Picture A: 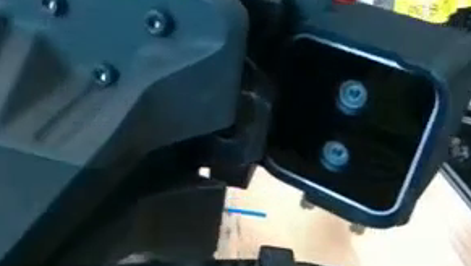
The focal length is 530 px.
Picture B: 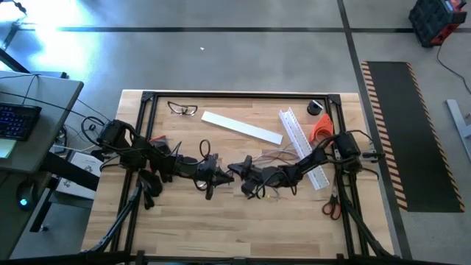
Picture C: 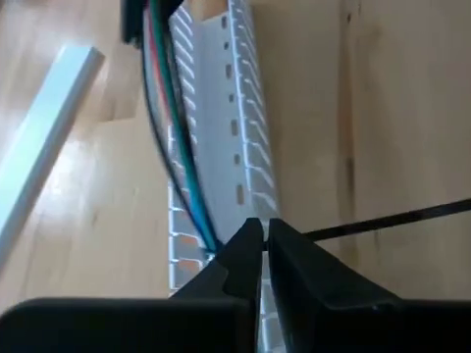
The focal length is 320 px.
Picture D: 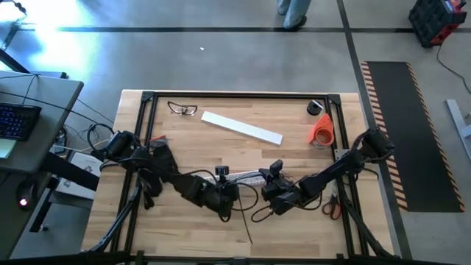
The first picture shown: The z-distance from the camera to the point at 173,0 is 11.0 cm.
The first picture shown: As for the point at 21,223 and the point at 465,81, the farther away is the point at 465,81.
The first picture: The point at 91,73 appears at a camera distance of 11.5 cm.
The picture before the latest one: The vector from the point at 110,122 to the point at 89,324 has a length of 27.7 cm.
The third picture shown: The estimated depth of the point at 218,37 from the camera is 25.7 cm.
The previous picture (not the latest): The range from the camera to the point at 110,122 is 28.5 cm.
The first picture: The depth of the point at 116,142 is 10.2 cm.
